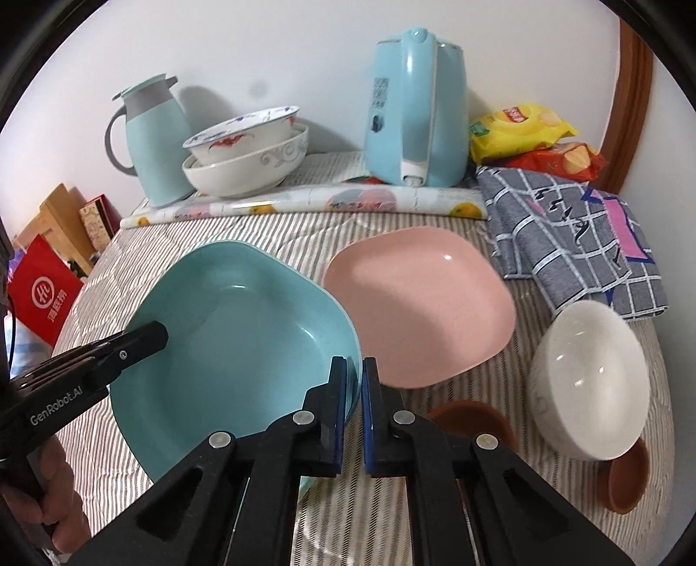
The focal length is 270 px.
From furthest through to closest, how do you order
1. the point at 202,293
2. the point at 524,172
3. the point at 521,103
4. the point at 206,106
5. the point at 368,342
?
the point at 206,106 → the point at 521,103 → the point at 524,172 → the point at 368,342 → the point at 202,293

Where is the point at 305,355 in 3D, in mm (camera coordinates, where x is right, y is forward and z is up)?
(-27, 147, -33)

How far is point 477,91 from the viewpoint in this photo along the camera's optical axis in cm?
30.9

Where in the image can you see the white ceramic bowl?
(592,383)

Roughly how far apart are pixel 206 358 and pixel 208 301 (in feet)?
0.121

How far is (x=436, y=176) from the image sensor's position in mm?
295

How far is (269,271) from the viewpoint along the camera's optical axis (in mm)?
149

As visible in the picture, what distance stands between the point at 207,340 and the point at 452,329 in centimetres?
18.7

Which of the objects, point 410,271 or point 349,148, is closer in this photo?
point 410,271

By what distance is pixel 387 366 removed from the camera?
20.1 cm

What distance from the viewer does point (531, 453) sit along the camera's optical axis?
14.5cm

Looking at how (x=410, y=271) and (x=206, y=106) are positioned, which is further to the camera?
(x=206, y=106)

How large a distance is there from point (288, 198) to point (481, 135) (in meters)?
0.279

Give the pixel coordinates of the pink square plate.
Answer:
(418, 305)

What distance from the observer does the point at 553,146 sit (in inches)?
9.87

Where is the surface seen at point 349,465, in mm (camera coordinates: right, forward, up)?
(-3, 158, -115)

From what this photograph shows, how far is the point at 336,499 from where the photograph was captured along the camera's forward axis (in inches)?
5.66

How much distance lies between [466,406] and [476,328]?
84mm

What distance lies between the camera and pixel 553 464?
13.5cm
